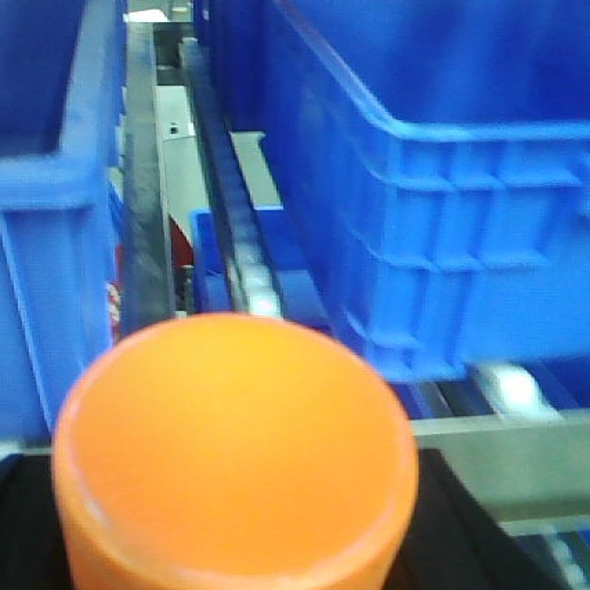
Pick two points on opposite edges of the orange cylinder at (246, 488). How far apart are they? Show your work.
True size ≈ 4.4 cm
Endpoints: (53, 488), (417, 488)
Apparent size = 417 - 53 = 364 px
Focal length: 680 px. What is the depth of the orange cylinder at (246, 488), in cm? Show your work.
Depth = focal length × true size / apparent size = 680 × 4.4 / 364 = 8.2 cm
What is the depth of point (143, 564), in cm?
7.2
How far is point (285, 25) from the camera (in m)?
0.542
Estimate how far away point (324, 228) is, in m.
0.477
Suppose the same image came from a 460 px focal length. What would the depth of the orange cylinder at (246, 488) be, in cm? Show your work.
Depth = focal length × true size / apparent size = 460 × 4.4 / 364 = 5.6 cm
